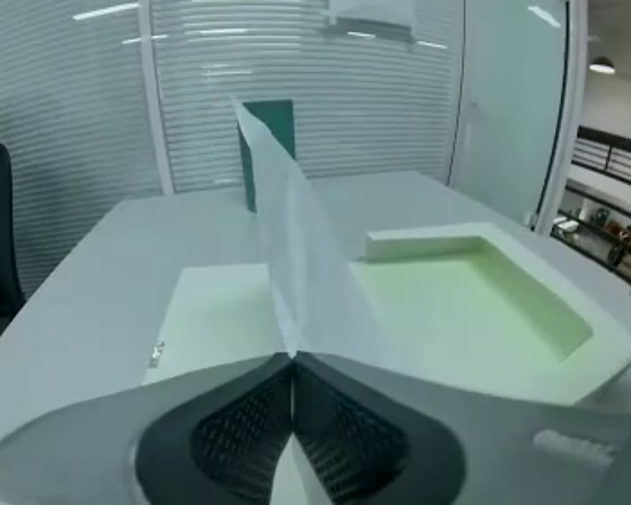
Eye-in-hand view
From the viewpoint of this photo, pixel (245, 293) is 38.3 centimetres away.
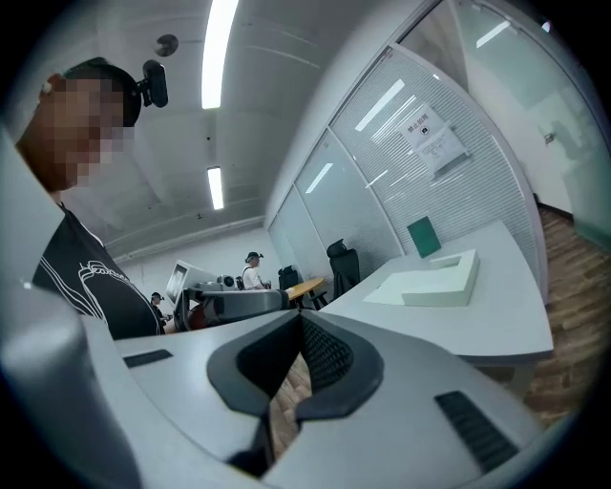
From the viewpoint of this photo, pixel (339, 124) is 133.8 centimetres away.
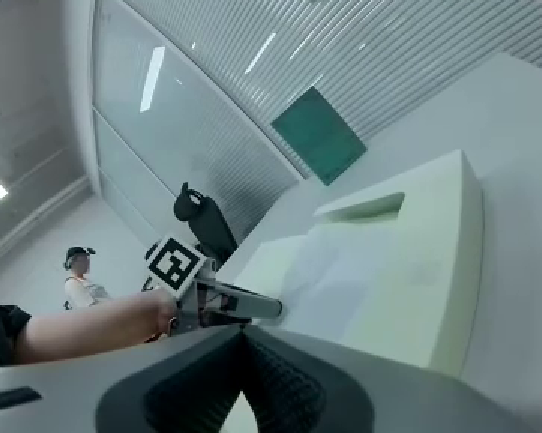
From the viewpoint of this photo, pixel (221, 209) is 157.5 centimetres away.
